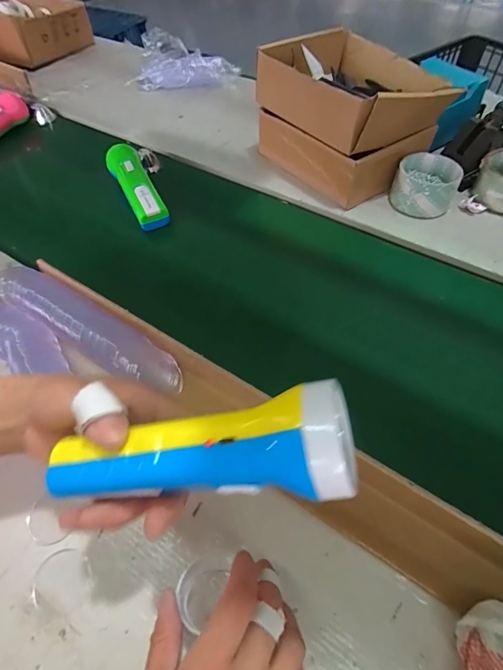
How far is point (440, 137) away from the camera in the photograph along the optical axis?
0.63 m

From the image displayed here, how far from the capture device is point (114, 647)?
0.903 ft

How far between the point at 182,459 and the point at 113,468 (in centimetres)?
3.9

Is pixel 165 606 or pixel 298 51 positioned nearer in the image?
pixel 165 606

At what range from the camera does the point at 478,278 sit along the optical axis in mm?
479

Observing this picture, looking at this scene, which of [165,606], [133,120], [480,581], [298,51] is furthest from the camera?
[133,120]

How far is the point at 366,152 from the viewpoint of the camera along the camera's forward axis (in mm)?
505

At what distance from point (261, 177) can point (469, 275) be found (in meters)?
0.35

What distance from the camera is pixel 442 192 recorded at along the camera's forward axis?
1.684 ft

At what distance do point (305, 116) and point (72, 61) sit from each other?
2.409 feet

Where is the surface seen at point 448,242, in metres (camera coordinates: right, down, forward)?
(0.262, -0.122, 0.505)

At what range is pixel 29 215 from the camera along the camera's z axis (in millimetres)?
970

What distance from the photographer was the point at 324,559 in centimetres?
29.8

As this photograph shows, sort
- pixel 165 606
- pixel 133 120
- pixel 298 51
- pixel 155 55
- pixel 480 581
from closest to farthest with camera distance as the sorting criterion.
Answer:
pixel 165 606 → pixel 480 581 → pixel 298 51 → pixel 133 120 → pixel 155 55

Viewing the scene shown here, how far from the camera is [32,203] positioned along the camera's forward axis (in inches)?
37.36

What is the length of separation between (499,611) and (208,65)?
964mm

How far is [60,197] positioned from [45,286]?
616 mm

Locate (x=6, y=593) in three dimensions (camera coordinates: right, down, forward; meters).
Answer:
(-0.191, 0.201, 0.297)

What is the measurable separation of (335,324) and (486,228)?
0.913 feet

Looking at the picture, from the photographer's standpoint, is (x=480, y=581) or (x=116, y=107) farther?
(x=116, y=107)

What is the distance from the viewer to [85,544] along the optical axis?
313mm

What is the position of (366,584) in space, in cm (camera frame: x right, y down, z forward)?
(8.7, 18.7, 28.6)

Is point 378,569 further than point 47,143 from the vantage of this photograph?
No
